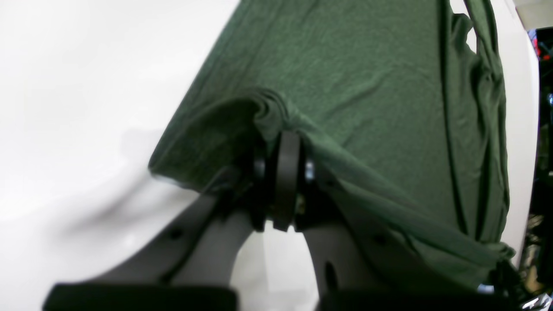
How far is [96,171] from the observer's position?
0.439 ft

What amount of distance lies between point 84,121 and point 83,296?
127 millimetres

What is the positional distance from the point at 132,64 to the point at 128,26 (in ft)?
0.076

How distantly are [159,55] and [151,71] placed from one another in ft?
0.039

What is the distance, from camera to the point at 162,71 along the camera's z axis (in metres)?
0.151

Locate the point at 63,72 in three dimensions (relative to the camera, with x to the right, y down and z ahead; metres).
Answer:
(-0.118, -0.046, 0.126)

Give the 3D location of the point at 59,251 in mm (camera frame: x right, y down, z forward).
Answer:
(-121, 51, 126)

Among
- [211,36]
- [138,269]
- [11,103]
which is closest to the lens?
[138,269]

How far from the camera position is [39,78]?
0.121 m

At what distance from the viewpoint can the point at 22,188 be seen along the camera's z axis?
11.8cm

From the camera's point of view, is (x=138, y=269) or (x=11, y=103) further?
(x=11, y=103)

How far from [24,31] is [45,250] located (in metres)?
0.116

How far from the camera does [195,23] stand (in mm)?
162

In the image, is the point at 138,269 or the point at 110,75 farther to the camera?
the point at 110,75

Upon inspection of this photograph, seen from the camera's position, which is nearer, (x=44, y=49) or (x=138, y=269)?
(x=138, y=269)

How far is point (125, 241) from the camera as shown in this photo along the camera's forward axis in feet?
0.467

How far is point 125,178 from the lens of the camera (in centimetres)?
14.2

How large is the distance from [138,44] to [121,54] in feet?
0.040

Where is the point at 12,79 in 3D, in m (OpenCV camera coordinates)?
(-0.136, -0.040, 0.115)

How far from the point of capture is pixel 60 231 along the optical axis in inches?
4.96

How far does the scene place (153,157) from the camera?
0.149 metres

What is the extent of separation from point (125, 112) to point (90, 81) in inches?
0.92

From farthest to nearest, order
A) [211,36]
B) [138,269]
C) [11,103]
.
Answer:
[211,36] > [11,103] > [138,269]
